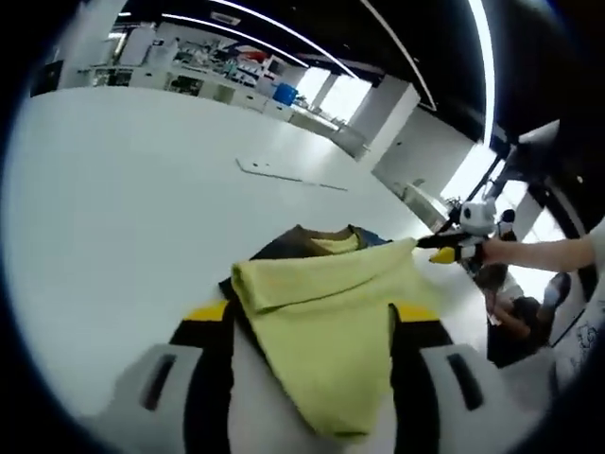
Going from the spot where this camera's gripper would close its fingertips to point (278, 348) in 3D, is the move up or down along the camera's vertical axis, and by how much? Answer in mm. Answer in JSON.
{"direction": "down", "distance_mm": 43}

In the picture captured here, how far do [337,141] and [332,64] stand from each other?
456.1 centimetres

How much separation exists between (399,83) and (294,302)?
4.942 m

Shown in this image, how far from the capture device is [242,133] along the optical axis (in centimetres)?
47.2

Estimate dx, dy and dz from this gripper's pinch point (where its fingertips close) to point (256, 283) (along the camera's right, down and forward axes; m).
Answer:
(-0.039, -0.002, 0.023)

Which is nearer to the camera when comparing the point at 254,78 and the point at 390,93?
the point at 390,93

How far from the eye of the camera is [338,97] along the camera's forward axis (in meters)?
5.109

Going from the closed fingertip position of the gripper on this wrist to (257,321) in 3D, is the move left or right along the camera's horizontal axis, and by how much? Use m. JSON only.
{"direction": "left", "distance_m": 0.037}

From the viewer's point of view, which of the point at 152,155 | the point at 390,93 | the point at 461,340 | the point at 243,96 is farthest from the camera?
the point at 390,93

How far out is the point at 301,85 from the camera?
5.865m

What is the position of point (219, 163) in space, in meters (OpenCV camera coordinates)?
(-0.151, -0.099, 0.301)

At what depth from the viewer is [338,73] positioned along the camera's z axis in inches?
199.79

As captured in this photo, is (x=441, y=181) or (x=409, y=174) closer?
(x=441, y=181)

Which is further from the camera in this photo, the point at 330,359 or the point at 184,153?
the point at 184,153

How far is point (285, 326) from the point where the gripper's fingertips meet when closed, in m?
0.041

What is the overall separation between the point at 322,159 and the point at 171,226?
0.571m

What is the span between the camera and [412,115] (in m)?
4.280

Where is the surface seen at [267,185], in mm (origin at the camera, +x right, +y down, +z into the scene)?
(-70, -60, 323)

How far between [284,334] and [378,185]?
79.1 cm

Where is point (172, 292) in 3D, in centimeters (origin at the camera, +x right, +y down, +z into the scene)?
(-10.5, 5.4, 11.9)

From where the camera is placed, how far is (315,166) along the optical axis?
540mm

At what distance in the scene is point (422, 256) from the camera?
1.468ft

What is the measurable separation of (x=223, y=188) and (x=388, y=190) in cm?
77.8

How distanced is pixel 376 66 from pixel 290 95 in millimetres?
3122

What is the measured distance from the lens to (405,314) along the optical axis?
89 mm

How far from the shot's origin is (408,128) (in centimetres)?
439.1

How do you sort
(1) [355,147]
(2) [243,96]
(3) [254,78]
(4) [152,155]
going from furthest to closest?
(3) [254,78]
(1) [355,147]
(2) [243,96]
(4) [152,155]
